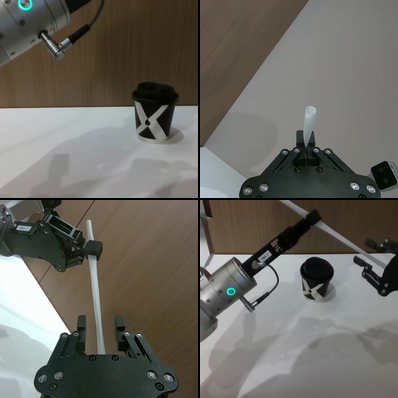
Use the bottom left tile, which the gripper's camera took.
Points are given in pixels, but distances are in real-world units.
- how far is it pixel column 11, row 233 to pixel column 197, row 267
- 43.7 cm
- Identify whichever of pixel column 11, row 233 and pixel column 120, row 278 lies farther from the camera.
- pixel column 120, row 278
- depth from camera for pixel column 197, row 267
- 43.5 cm
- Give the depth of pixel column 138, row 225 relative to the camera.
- 53.7 cm
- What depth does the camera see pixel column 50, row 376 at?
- 10.1 cm
